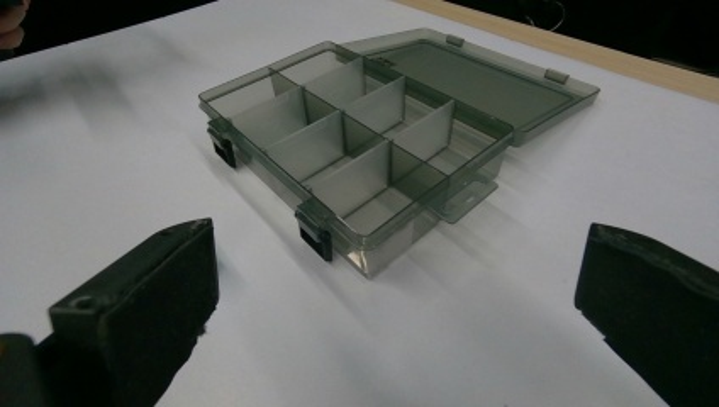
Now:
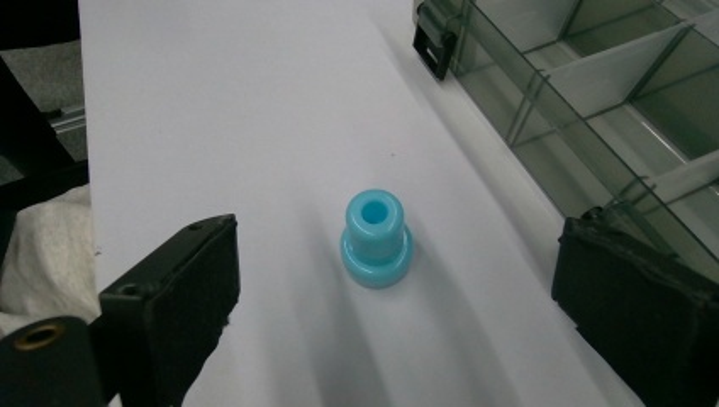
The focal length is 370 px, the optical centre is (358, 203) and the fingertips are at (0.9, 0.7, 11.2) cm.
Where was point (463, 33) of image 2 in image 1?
[233, 139]
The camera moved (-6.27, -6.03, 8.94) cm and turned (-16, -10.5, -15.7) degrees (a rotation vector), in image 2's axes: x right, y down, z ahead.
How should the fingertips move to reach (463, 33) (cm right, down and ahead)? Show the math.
In image 1: (233, 139)
Lens distortion: small
With the camera's turn undone = (233, 139) rotated by (16, 10.5, 15.7) degrees = (333, 5)
Shift in x = 333 − 463 = -130 px
Pixels from centre = 333 − 358 = -25 px
Depth = (focal length × move right − pixels from centre × move ahead) / shift = (370 × (-6.27) − (-25) × 8.94) / (-130) = (-2319.9 − (-223.5)) / (-130) = -2096.4 / (-130) = 16.1 cm
Right of the camera = (x − centre x) × depth / focal length = (463 − 358) × 16.1 / 370 = 4.6 cm
Down from the camera = (y − centre y) × depth / focal length = (33 − 203) × 16.1 / 370 = -7.4 cm
From the fingertips = (right, down, depth) − fingertips = (4.6, -7.4, 16.1) − (0.9, 0.7, 11.2) = (3.7, -8.1, 4.9) cm
Is that point where the fingertips would close? no
